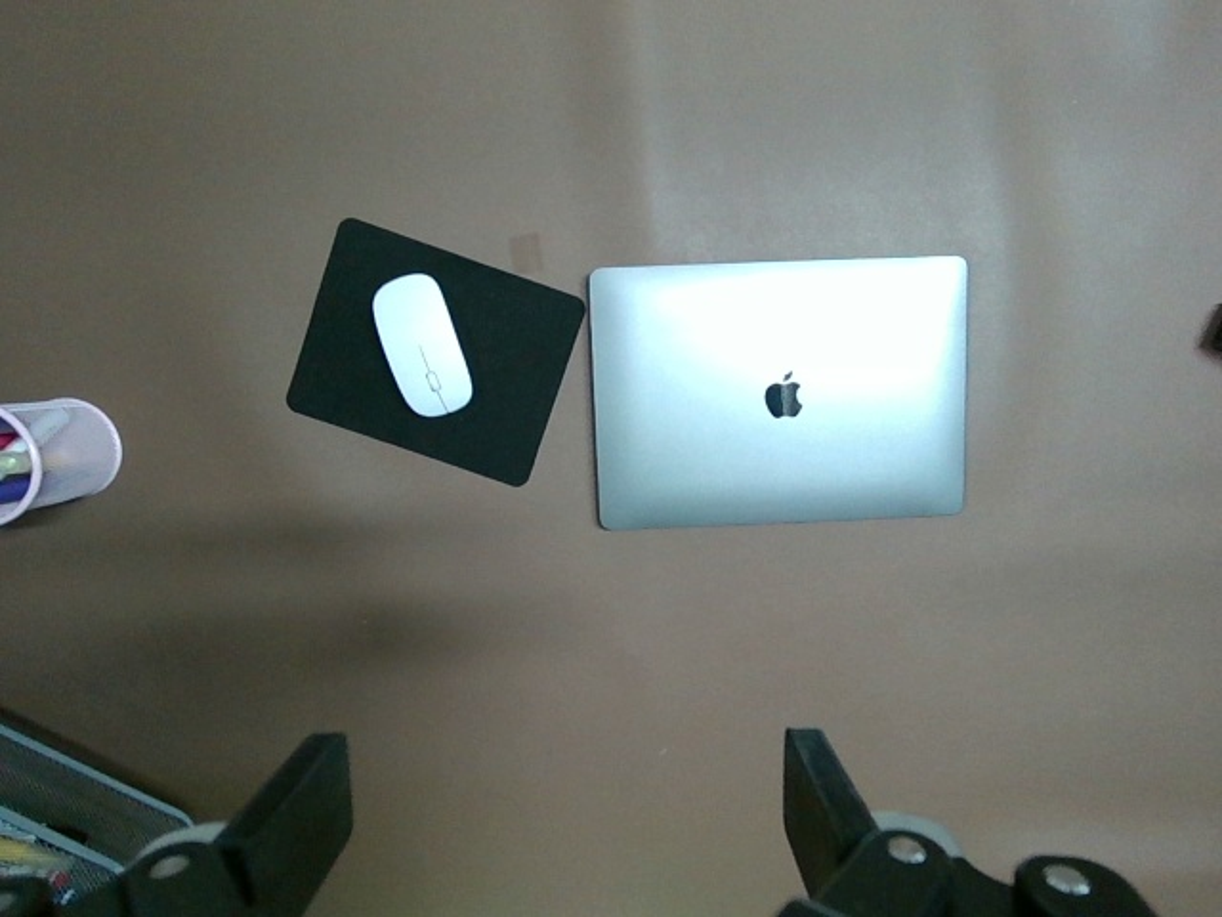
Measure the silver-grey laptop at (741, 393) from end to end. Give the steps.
True span ≈ 30.1 cm
Edges: (595, 399), (965, 385)
Span in the image = √((965 - 595)² + (399 - 385)²) = 370 px
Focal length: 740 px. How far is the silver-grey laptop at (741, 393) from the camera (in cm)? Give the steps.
Distance = focal length · true span / span in the image = 740 · 30.1 / 370 = 60.2 cm
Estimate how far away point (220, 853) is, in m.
0.11
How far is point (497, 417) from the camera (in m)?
0.60
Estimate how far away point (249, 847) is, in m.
0.11
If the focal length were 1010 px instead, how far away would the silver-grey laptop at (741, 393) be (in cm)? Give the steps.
Distance = focal length · true span / span in the image = 1010 · 30.1 / 370 = 82.2 cm
